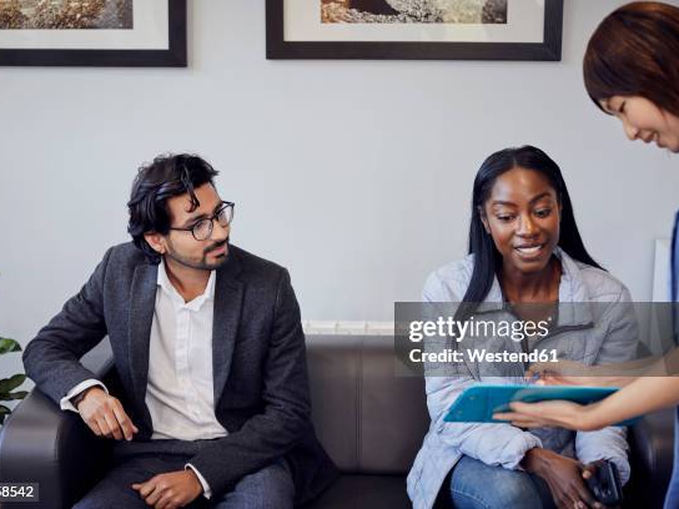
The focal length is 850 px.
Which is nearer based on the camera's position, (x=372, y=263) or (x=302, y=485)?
(x=302, y=485)

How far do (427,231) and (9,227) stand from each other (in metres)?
1.38

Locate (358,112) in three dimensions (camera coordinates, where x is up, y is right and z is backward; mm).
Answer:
(442, 60, -2663)

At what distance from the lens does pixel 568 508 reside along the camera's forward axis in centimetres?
190

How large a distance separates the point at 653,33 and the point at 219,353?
132 centimetres

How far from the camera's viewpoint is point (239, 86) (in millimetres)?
2683

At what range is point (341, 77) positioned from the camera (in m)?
2.64

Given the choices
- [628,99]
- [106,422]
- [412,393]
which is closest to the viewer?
[628,99]

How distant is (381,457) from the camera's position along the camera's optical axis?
95.1 inches

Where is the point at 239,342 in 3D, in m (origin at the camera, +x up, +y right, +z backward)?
(-0.22, -0.26, -2.16)

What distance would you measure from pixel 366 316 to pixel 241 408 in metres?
0.69

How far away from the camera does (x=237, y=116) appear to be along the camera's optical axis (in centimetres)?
270

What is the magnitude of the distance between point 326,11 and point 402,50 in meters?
0.26

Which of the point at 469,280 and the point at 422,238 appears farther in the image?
the point at 422,238

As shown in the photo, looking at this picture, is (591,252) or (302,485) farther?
(591,252)

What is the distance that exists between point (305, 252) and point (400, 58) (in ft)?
2.23

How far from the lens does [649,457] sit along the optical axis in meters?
2.05

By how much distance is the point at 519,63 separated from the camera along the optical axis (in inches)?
102

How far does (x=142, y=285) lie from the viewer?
219 cm

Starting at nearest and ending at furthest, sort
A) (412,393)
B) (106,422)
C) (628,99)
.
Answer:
(628,99), (106,422), (412,393)

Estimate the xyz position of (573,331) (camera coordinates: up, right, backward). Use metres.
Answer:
(-0.19, 0.58, -2.11)

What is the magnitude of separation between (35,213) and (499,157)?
1.56 meters

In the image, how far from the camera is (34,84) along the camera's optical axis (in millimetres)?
2731
